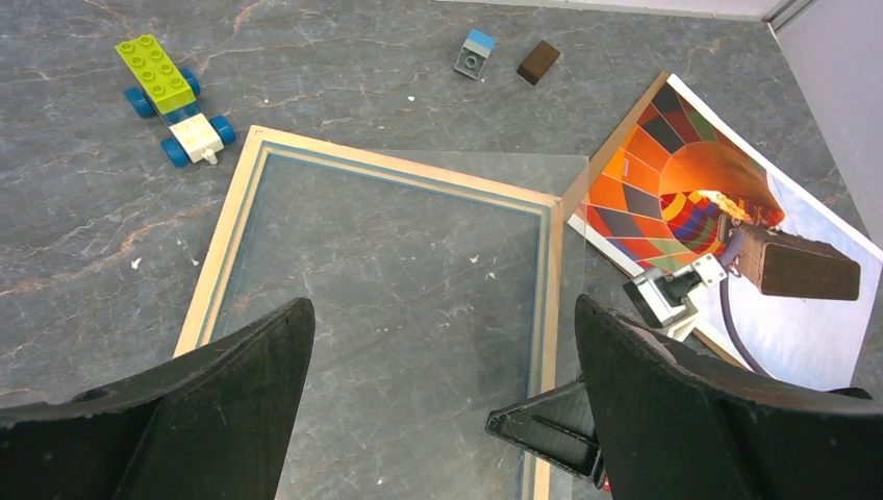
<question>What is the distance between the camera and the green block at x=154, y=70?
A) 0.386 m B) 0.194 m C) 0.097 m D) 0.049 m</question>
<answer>A</answer>
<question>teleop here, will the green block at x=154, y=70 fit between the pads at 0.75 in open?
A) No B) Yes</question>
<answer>A</answer>
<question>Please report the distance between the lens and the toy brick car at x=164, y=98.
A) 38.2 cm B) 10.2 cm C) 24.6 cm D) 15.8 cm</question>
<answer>A</answer>
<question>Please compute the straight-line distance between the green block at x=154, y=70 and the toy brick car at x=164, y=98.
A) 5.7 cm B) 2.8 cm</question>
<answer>B</answer>
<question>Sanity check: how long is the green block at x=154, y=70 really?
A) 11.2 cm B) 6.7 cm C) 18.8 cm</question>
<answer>B</answer>
